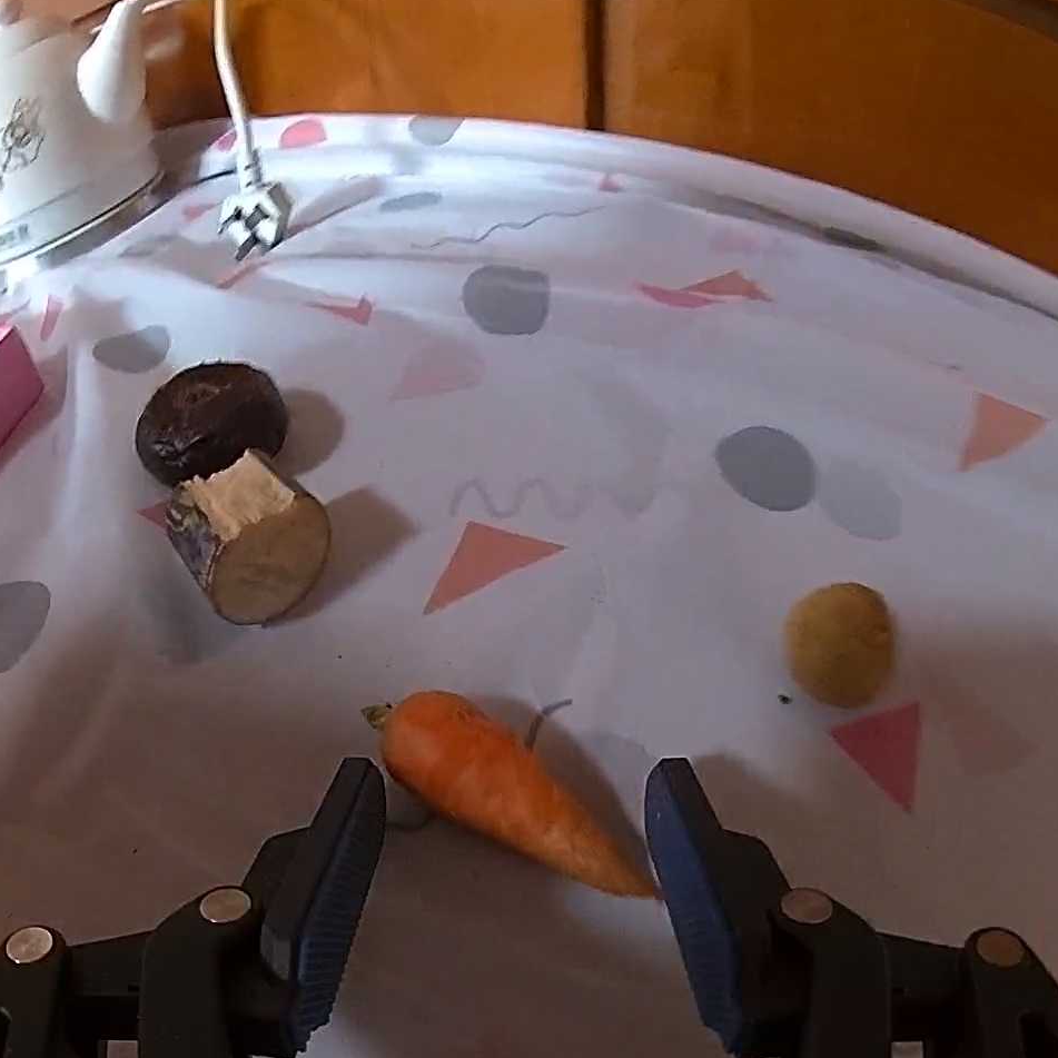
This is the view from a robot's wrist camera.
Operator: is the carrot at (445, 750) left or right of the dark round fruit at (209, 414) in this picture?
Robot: Right.
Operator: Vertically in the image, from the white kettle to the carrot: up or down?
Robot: Down.
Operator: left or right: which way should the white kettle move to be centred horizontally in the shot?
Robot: Right.
